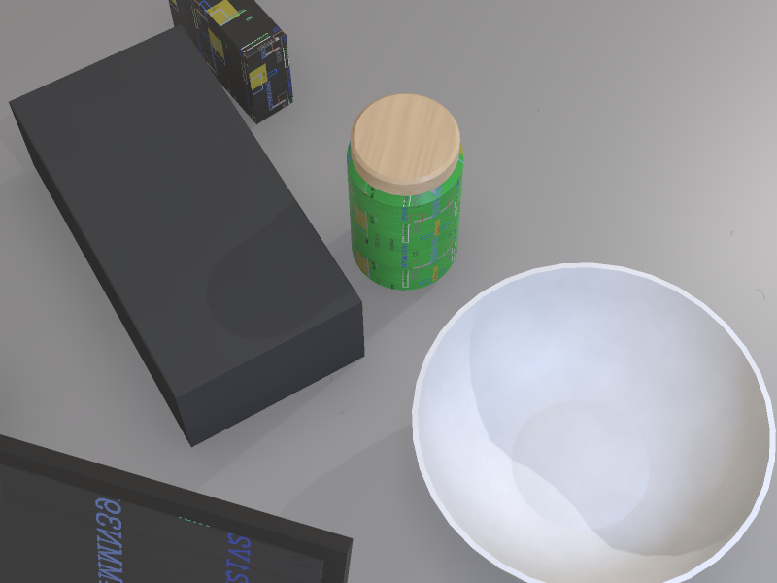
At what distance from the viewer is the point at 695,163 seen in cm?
90.4

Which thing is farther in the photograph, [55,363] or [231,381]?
[55,363]

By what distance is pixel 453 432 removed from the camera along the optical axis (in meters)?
0.793

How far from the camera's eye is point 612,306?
0.813 meters

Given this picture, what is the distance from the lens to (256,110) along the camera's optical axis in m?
0.907

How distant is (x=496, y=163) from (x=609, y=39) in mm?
123

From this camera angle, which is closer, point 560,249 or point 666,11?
point 560,249

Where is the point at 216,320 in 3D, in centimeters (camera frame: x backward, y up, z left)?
(-77.7, -1.5, 9.2)

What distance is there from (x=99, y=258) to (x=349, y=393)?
0.159 m

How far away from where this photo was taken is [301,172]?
35.55 inches

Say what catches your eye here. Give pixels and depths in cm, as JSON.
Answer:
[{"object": "jar", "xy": [404, 190], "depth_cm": 76.5}, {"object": "bowl", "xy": [593, 428], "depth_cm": 81.6}]

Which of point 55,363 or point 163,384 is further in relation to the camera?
point 55,363

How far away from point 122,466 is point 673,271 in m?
0.340

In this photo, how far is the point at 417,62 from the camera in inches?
37.10

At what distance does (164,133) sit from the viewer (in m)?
0.835

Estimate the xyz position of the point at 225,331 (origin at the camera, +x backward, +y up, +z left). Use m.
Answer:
(-0.774, -0.021, 0.086)

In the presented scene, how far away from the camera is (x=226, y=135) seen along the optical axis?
32.82 inches

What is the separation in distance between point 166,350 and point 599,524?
0.823 ft
